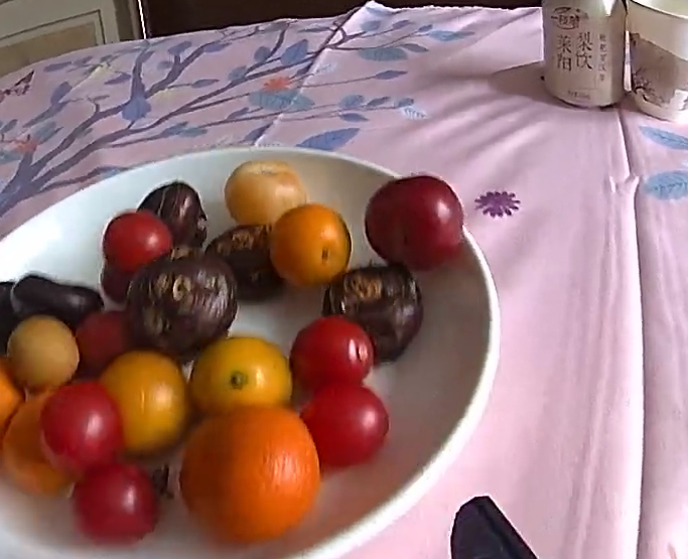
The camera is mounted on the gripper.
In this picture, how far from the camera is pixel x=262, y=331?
10.7 in

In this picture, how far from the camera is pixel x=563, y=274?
11.4 in

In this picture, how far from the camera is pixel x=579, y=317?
10.5 in

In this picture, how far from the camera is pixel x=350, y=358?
8.6 in

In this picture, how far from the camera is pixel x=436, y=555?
7.5 in

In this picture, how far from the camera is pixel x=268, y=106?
18.9 in

